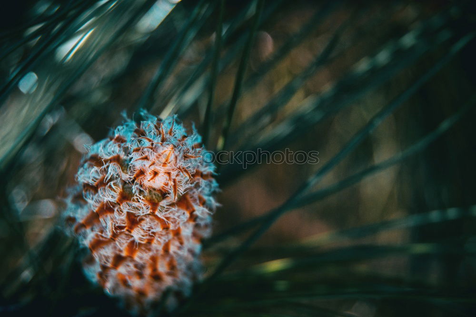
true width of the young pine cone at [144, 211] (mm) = 24
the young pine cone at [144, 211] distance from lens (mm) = 62
